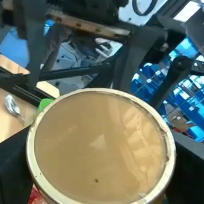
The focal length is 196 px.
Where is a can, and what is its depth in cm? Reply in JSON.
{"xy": [100, 146], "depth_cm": 8.0}
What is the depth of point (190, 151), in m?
0.071
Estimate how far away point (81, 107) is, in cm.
9.0
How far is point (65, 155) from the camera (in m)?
0.077
